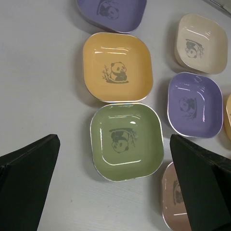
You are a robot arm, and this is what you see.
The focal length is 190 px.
Estimate the distance between the camera and the surface at (128, 35). [millimeters] Roughly is fine. 388
Tell me how far into the scene the surface at (50, 137) sits, measured from the camera. [millimeters] Roughly is fine. 136
How far apart are the surface at (211, 180) and the surface at (133, 199) in real space, point to point? [millimeters] Roughly is fine. 319
what depth is the surface at (133, 199) at
[millimeters] Roughly is fine. 370
Where along the depth axis is the surface at (37, 111), counting from the camera? [millimeters] Roughly is fine. 350
In this picture, how far from the camera is the surface at (74, 41)? [millimeters] Roughly is fine. 390
